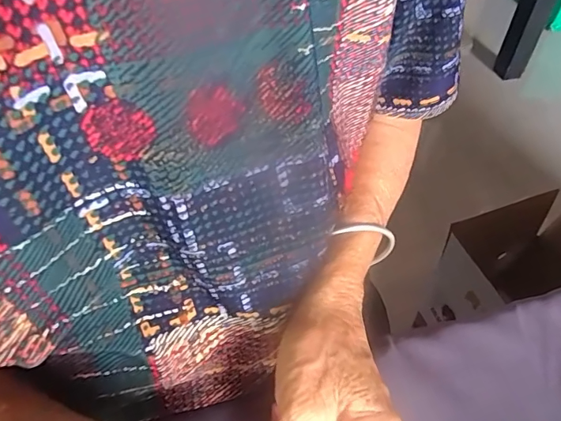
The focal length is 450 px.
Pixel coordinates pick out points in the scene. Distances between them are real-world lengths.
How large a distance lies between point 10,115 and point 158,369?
0.148 meters

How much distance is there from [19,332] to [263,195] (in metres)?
0.119

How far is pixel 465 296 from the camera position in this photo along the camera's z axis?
0.623 m

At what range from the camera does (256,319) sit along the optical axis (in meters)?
0.245

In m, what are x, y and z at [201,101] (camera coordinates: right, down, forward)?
(-0.029, -0.041, 0.180)

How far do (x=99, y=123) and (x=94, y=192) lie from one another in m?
0.033

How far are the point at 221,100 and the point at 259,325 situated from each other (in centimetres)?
12.5

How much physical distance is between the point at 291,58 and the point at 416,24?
105mm

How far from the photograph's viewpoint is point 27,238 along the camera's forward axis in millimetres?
184

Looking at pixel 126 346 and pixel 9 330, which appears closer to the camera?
pixel 9 330

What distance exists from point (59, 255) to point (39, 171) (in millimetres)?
41

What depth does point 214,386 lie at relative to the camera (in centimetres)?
27.2

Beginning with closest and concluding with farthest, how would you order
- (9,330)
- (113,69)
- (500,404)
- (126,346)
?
1. (113,69)
2. (9,330)
3. (126,346)
4. (500,404)

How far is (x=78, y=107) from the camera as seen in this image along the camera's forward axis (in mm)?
173

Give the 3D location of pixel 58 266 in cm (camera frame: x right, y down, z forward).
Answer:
(-9.2, 2.4, 20.3)

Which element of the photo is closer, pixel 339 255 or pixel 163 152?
pixel 163 152

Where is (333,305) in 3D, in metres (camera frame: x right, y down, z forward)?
(0.029, 0.050, 0.230)

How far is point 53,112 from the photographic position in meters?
0.170

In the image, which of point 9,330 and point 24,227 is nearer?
point 24,227

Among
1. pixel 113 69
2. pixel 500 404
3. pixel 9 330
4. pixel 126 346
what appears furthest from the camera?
pixel 500 404

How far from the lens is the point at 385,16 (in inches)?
8.36

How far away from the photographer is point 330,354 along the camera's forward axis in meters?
0.212

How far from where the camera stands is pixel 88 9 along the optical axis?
15.4 cm
